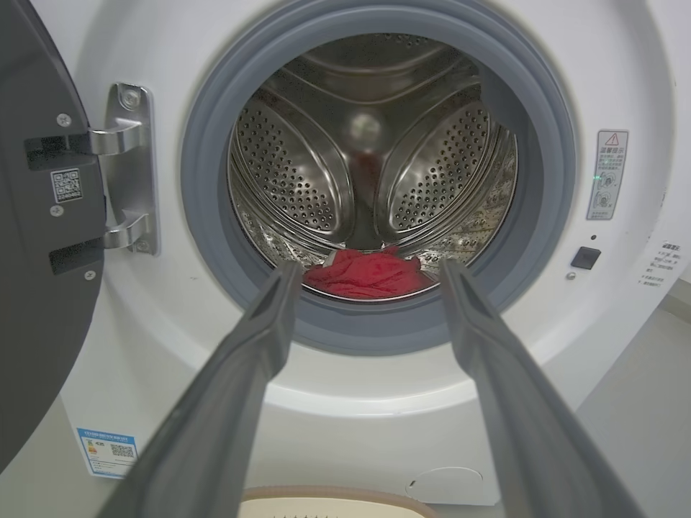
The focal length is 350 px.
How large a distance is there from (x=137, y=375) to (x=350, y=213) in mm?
473

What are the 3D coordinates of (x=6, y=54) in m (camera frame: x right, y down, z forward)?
(-0.176, -0.106, 0.186)

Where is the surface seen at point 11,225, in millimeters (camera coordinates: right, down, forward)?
(-201, -20, 224)

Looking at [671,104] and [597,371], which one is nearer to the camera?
[671,104]

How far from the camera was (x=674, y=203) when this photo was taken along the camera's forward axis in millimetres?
281

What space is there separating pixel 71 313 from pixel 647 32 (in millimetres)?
468

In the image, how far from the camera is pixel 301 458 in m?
0.478

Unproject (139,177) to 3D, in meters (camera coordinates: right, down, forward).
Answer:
(-0.167, -0.067, 0.301)

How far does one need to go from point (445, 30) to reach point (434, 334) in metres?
0.288

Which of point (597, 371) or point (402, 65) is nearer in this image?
point (597, 371)

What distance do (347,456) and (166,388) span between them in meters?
0.240

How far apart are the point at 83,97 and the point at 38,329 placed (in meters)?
0.168

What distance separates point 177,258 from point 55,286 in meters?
0.099

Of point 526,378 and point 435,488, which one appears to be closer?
point 526,378

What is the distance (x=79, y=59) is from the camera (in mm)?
245

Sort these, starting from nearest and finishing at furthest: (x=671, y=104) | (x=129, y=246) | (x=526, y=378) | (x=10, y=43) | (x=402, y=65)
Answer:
(x=526, y=378) < (x=10, y=43) < (x=671, y=104) < (x=129, y=246) < (x=402, y=65)

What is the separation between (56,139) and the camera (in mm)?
235

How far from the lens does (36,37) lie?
0.195 meters

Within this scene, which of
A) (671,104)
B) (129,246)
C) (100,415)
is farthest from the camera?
(100,415)

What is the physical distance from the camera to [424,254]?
72.2cm

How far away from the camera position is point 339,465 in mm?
489

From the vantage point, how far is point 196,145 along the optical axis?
290 millimetres

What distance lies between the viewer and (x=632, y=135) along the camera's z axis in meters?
0.271
